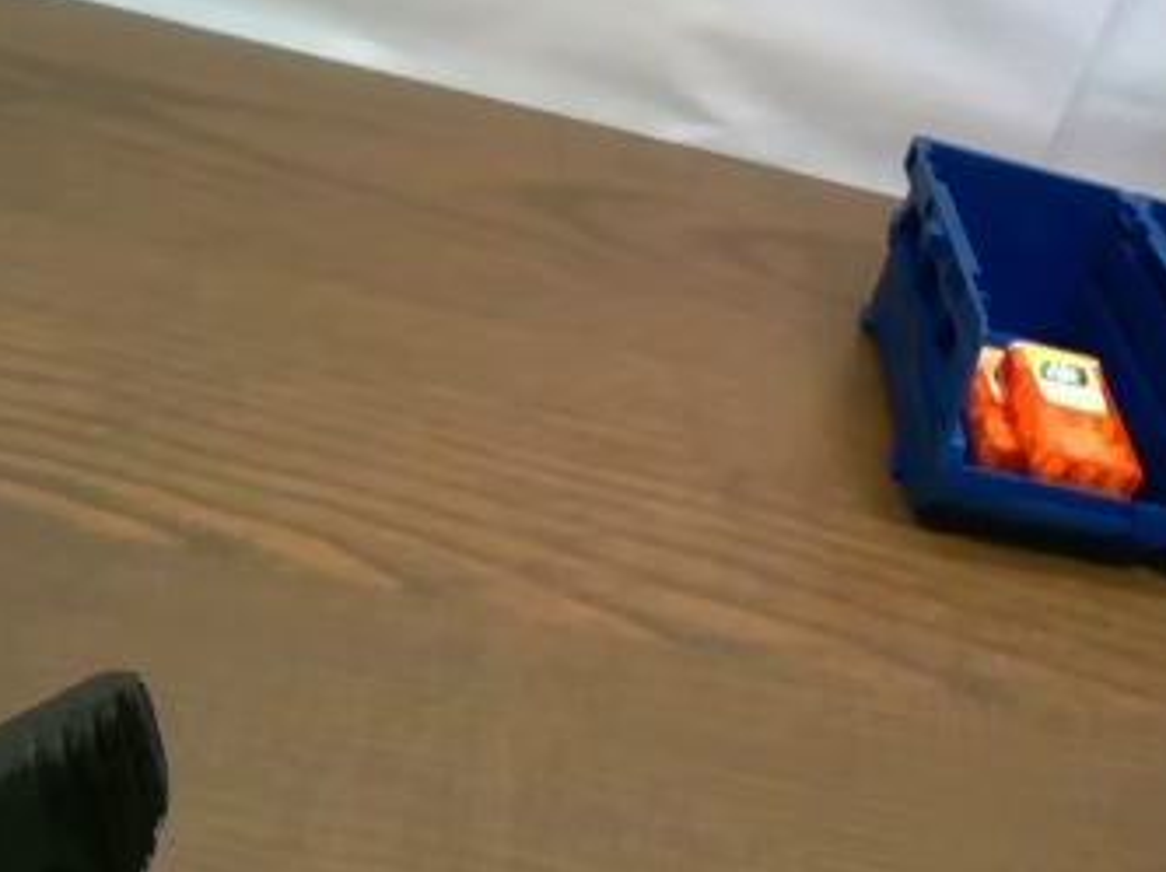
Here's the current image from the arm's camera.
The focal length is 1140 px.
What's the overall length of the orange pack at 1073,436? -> 5.5 centimeters
